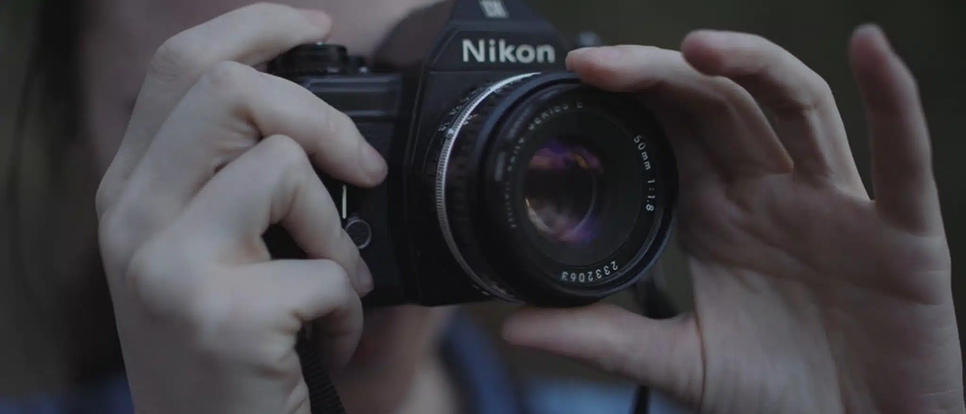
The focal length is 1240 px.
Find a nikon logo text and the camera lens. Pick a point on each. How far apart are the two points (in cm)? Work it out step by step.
Nikon logo text: at (506, 52), depth ≈ 34.2 cm
Camera lens: at (553, 189), depth ≈ 33.7 cm
Gap in the image plane ≈ 4.0 cm
Depth gap = 34.2 - 33.7 = 0.5 cm
Distance = sqrt(gap in the image plane^2 + depth gap^2) = sqrt(4.0^2 + 0.5^2) = 4.0 cm
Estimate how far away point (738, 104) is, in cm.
34.2
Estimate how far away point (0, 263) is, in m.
0.439
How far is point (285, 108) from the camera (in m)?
0.310
